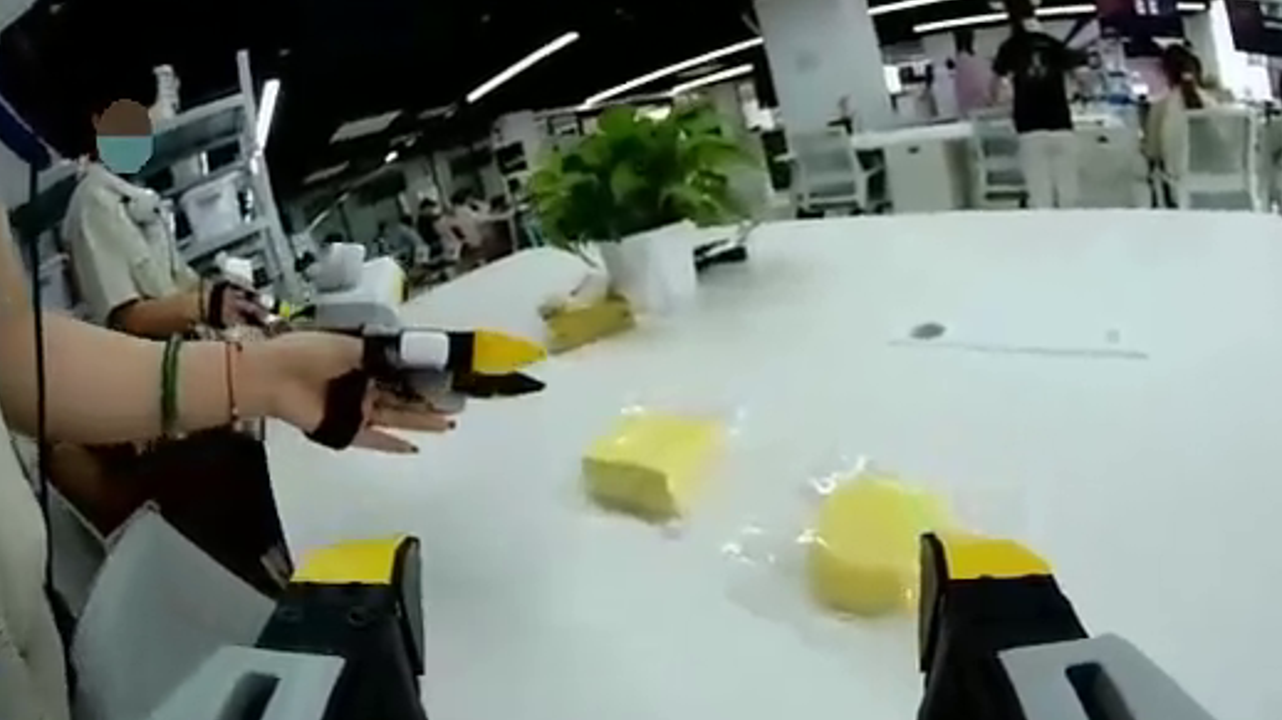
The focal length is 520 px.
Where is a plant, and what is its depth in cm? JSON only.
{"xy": [642, 174], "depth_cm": 74.8}
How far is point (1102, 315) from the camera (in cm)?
42.3
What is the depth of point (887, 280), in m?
0.70
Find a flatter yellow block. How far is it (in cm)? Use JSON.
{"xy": [872, 518], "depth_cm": 25.6}
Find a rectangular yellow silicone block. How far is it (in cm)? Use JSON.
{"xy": [647, 468], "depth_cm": 36.0}
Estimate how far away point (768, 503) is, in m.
0.35
